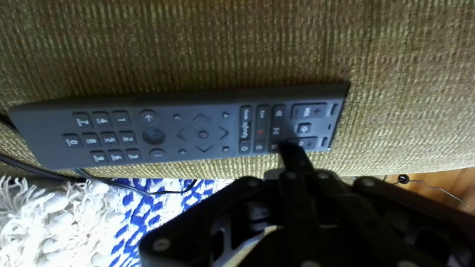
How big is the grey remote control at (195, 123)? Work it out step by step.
Real size ≈ 16.8 cm
Edges: (23, 136), (339, 114)
Size in pixels = √((339 - 23)² + (136 - 114)²) = 317 px
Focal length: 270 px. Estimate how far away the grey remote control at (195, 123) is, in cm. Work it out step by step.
Distance from the camera = focal length · real size / size in pixels = 270 · 16.8 / 317 = 14.3 cm
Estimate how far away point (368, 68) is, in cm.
15.6
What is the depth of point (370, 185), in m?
0.117
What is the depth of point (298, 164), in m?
0.142
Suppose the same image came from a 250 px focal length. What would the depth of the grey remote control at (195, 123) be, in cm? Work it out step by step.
Distance from the camera = focal length · real size / size in pixels = 250 · 16.8 / 317 = 13.2 cm
